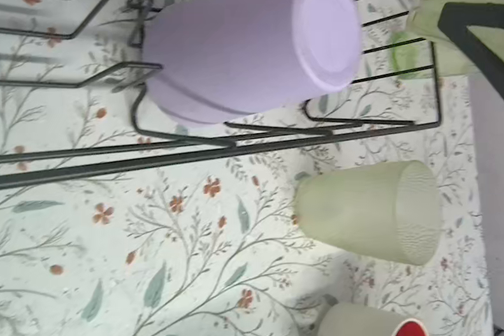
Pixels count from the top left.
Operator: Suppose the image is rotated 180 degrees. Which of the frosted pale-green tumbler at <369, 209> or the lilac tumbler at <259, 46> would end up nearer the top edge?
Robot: the frosted pale-green tumbler
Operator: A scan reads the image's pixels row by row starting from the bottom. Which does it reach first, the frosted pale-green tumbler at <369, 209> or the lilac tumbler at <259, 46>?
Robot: the frosted pale-green tumbler
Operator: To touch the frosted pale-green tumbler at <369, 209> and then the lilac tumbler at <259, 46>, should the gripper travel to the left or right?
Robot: left
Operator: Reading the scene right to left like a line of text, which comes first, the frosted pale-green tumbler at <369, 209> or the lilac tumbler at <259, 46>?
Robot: the frosted pale-green tumbler
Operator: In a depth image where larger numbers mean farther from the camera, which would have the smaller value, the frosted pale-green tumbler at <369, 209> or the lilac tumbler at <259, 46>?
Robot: the lilac tumbler
